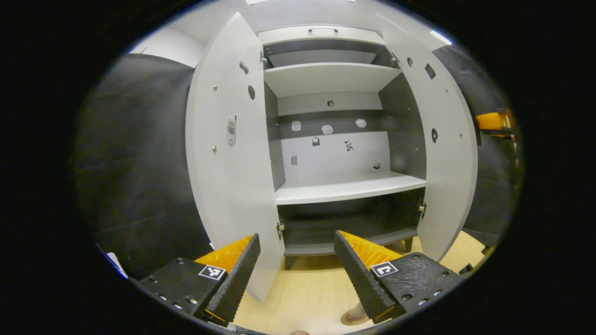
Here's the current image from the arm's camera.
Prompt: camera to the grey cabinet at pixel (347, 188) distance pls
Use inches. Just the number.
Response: 16.5

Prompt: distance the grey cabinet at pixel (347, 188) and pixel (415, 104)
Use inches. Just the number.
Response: 15.5

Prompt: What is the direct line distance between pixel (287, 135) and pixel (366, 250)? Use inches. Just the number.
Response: 23.9

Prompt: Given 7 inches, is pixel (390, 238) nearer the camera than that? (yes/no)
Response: no

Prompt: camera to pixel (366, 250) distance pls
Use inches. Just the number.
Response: 3.7

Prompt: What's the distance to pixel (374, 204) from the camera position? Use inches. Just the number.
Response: 23.6

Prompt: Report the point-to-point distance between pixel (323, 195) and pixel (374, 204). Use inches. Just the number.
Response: 14.7

